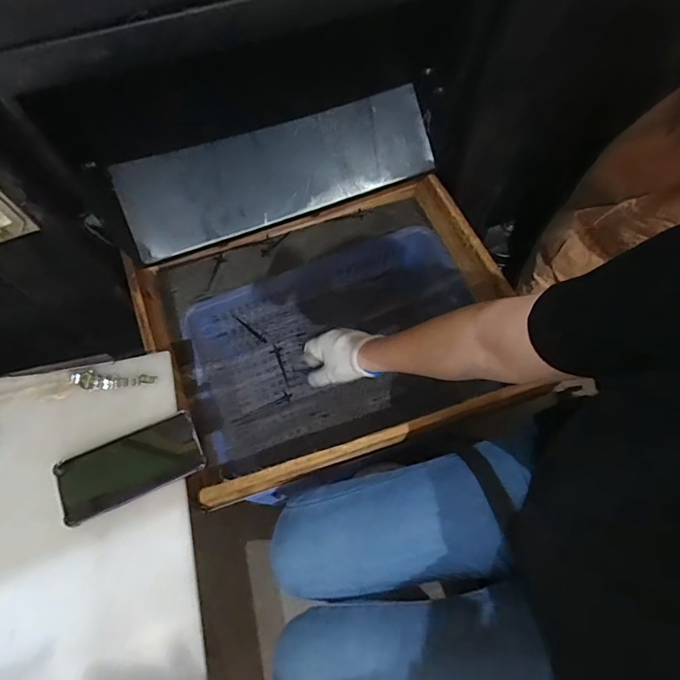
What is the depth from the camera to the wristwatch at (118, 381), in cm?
55.7
